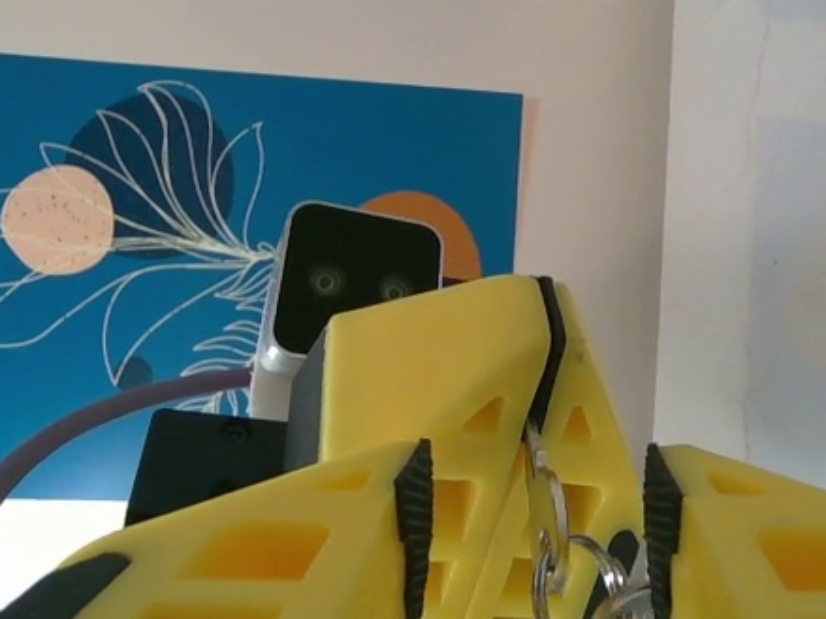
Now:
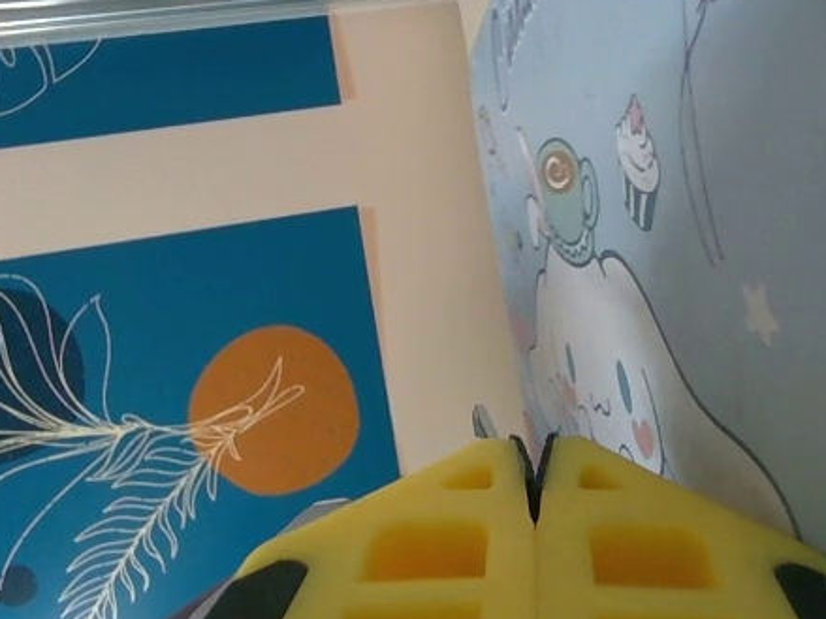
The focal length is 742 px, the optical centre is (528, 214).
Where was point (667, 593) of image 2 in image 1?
on the gripper
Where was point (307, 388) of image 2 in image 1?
hidden
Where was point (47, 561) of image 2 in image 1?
[165, 361]
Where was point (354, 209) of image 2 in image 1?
[519, 98]
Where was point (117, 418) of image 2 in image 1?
[254, 244]
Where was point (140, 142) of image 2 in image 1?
out of view
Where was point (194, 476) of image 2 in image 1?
hidden
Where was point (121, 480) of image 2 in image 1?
[245, 304]
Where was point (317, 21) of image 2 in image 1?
out of view
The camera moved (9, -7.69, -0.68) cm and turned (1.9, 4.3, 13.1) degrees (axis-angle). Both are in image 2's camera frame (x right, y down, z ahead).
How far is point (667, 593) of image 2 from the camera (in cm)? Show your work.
In image 1: it moves with the camera, so can't triangulate
Estimated depth ≈ 6.0 cm
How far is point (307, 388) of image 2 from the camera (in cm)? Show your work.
In image 1: hidden, so can't triangulate
Estimated depth ≈ 73.1 cm
